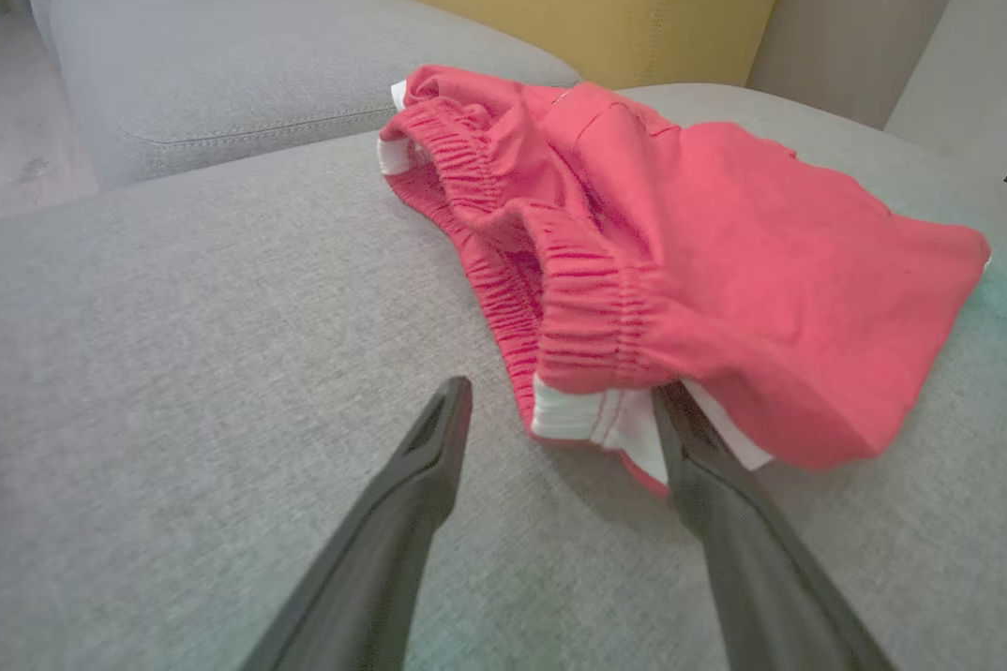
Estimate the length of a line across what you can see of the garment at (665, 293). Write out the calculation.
True span ≈ 23.0 cm
Opposite edges: (386, 177), (915, 398)
Span in the image = √((915 - 386)² + (398 - 177)²) = 573 px
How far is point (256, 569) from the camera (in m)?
0.099
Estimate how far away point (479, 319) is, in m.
0.165
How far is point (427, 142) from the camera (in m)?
0.163
